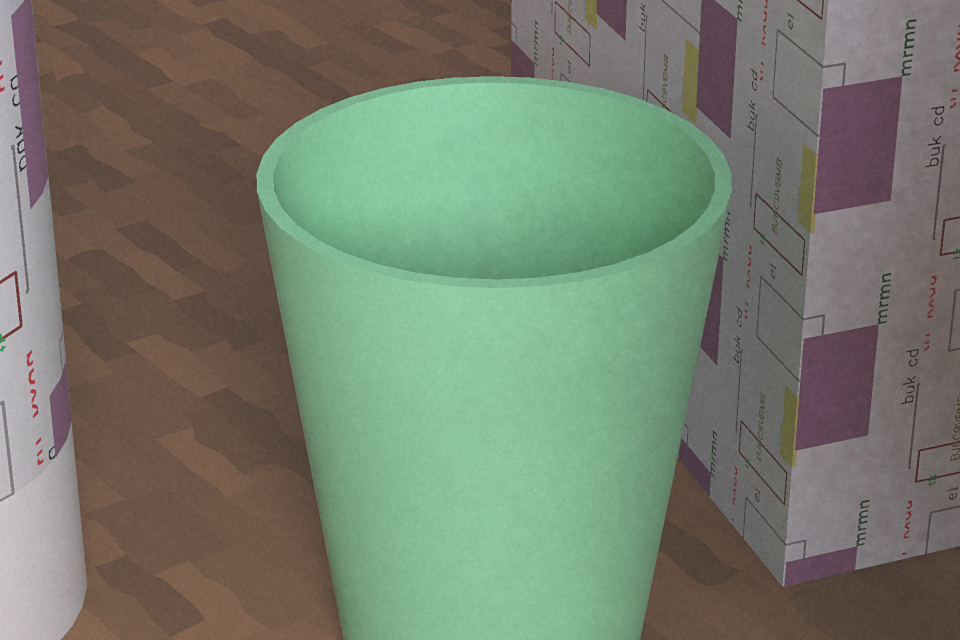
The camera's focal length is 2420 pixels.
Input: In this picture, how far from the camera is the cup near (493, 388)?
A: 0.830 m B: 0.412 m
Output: B
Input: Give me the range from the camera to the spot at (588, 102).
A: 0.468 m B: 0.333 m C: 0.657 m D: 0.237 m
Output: A
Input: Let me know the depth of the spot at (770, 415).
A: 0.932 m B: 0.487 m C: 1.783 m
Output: B
